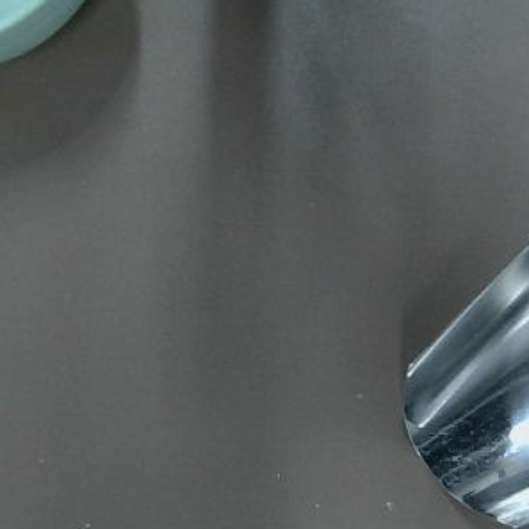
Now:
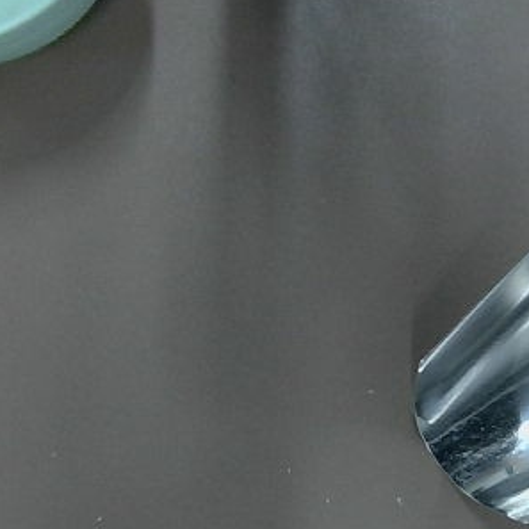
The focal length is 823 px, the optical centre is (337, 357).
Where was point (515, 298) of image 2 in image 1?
[504, 301]
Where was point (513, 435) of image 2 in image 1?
[503, 439]
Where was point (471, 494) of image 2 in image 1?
[460, 498]
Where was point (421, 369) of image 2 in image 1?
[410, 373]
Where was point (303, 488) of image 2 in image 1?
[293, 493]
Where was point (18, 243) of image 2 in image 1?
[5, 247]
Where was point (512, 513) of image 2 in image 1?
[501, 518]
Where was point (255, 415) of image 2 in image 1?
[244, 420]
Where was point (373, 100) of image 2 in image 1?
[361, 103]
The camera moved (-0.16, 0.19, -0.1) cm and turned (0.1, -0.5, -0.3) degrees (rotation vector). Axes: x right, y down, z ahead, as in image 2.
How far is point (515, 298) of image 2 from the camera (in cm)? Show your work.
Same point in image 1: (504, 301)
Lens distortion: small
Corrected for the turn = (504, 301) rotated by (-0.1, 0.5, 0.3) degrees = (512, 303)
Disparity in y = 303 - 298 = 5 px, too small to triangulate
Depth by eye: about 29.5 cm
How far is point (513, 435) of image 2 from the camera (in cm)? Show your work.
Same point in image 1: (503, 439)
Lens distortion: small
Corrected for the turn = (503, 439) rotated by (-0.1, 0.5, 0.3) degrees = (510, 441)
Disparity in y = 441 - 435 = 6 px, too small to triangulate
Depth by eye: about 30.1 cm
